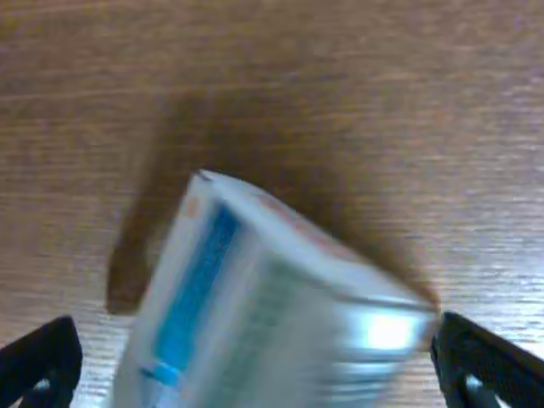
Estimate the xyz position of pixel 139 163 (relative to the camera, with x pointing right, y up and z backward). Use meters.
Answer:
(-0.037, 0.011, -0.102)

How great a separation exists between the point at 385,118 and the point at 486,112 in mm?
25

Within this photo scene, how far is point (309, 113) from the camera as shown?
0.315ft

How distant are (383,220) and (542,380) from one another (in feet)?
0.154

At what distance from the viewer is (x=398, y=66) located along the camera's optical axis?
0.093 metres

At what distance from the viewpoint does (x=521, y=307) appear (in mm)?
100

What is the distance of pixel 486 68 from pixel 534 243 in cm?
4.6

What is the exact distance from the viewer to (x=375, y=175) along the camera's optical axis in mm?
97

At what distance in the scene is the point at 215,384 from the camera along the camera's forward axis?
0.079 m

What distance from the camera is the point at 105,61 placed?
98 mm

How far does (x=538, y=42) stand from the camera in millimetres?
90

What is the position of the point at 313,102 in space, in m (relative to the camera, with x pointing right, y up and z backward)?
(0.011, 0.026, -0.096)

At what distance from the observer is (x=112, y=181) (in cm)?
10.3

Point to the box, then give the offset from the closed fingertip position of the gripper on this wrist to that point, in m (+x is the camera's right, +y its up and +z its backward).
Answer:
(260, 306), offset (0.001, 0.013, 0.019)

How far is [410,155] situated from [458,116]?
0.59 inches
